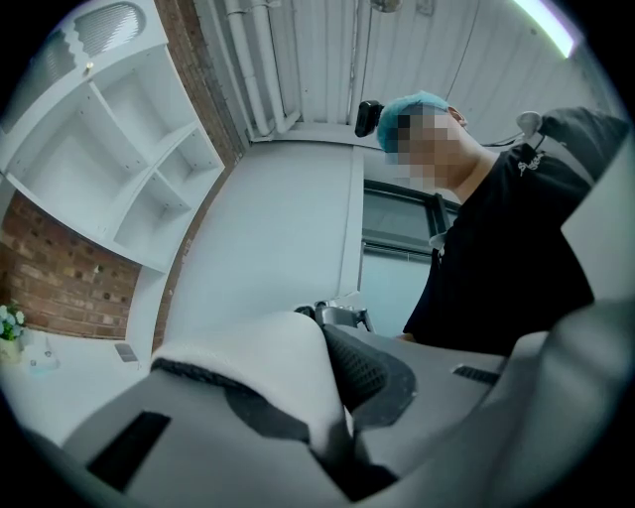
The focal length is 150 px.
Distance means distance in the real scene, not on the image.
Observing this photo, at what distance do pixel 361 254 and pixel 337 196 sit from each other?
18.38 inches

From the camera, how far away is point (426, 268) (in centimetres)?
118.6

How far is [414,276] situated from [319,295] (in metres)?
0.908

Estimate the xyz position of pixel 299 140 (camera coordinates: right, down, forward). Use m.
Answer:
(-0.192, -1.172, 1.337)

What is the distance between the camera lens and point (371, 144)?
120.3cm

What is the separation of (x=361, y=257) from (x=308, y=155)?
3.359ft

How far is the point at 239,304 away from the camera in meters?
0.753

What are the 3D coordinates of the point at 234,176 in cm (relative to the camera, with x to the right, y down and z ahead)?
(-73.6, -68.4, 114.6)

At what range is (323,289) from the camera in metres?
0.785

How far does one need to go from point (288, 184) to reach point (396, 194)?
123.5 centimetres

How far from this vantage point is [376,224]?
145.3cm

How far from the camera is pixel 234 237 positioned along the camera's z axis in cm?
90.8

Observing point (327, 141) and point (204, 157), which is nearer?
point (204, 157)

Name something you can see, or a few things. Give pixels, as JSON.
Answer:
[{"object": "white shoulder strap", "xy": [263, 362]}]

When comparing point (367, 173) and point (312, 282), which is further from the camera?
point (367, 173)

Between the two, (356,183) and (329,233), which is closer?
(329,233)

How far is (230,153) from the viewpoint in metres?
1.096

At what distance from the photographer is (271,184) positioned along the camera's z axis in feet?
3.555
